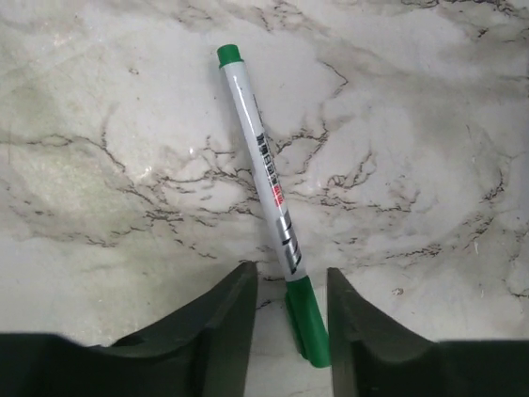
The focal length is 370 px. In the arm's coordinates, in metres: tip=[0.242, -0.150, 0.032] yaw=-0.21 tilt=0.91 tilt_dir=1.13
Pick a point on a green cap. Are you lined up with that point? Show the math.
Green cap: pixel (228, 54)
Going straight down, the gripper lands at: (279, 272)
Gap right in the image ≈ -0.023 m
Gap up in the image ≈ 0.091 m
Image right, in the arm's axes = (cos(yaw), sin(yaw)) = (cos(-0.21), sin(-0.21)) = (0.978, -0.208)
Image up, in the arm's axes = (-sin(yaw), cos(yaw)) = (0.208, 0.978)
Move = gap right × image right + gap up × image up = -0.023 × (0.978, -0.208) + 0.091 × (0.208, 0.978) = (-0.004, 0.094) m
Goal = tip + move = (0.242, -0.150) + (-0.004, 0.094) = (0.238, -0.056) m
Length of the move = √((-0.004)² + 0.094²) = 0.094 m
Lined up (within 0.02 m)? 0.094 ≥ 0.02, so no
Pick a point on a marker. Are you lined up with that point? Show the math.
Marker: pixel (310, 333)
Going straight down, the gripper lands at: (279, 272)
Gap right in the image ≈ 0.014 m
Gap up in the image ≈ -0.028 m
Image right, in the arm's axes = (cos(yaw), sin(yaw)) = (cos(-0.21), sin(-0.21)) = (0.978, -0.208)
Image up, in the arm's axes = (-sin(yaw), cos(yaw)) = (0.208, 0.978)
Move = gap right × image right + gap up × image up = 0.014 × (0.978, -0.208) + (-0.028) × (0.208, 0.978) = (0.008, -0.030) m
Goal = tip + move = (0.242, -0.150) + (0.008, -0.030) = (0.250, -0.180) m
Length of the move = √(0.008² + (-0.030)²) = 0.031 m
Lined up (within 0.02 m)? 0.031 ≥ 0.02, so no
